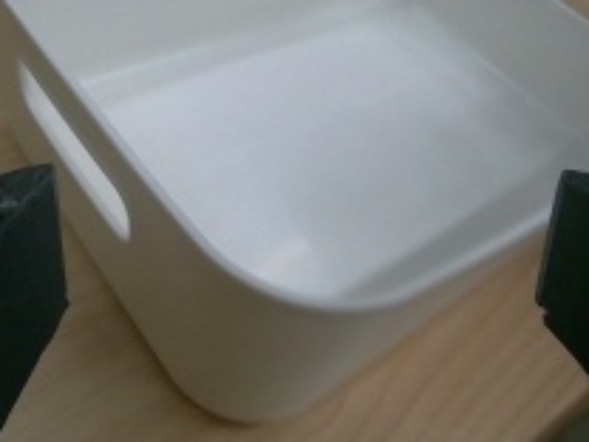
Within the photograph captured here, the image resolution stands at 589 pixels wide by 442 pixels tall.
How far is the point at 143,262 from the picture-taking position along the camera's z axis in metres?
0.173

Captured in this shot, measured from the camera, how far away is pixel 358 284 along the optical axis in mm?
253

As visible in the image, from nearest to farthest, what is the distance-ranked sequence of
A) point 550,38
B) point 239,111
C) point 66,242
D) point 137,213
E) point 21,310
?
point 21,310
point 137,213
point 66,242
point 239,111
point 550,38

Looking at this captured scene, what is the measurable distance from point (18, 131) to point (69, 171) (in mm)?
67

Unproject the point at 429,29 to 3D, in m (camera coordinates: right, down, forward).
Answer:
(0.083, -0.119, 0.383)

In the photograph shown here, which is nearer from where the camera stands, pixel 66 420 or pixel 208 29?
pixel 66 420

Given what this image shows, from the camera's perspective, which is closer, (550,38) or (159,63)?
(159,63)

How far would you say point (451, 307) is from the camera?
0.259m

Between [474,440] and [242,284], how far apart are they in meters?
0.135

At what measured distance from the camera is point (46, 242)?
0.285 feet

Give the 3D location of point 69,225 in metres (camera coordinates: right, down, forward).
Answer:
(-0.089, 0.002, 0.236)

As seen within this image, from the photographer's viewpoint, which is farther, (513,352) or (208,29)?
(208,29)

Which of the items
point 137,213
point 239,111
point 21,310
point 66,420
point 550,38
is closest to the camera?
point 21,310

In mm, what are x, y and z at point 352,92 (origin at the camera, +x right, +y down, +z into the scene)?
(30, -69, 328)

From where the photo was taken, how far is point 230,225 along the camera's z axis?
0.256 m

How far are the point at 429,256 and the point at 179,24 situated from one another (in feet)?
0.538

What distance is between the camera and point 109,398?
202 mm

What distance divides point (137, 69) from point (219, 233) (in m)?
0.103

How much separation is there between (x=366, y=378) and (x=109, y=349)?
0.093 metres

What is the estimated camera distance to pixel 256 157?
0.927ft

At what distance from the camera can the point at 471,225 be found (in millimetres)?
289

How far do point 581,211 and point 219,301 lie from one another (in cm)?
8.3

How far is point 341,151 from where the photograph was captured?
0.977 feet
